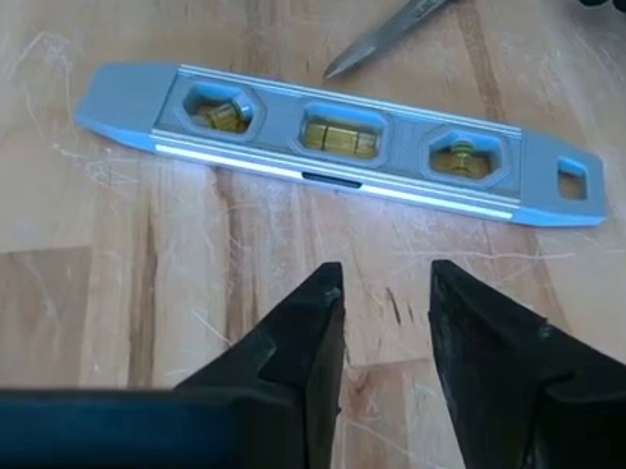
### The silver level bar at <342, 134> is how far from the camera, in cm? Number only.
21.1

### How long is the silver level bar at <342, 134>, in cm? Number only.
22.5

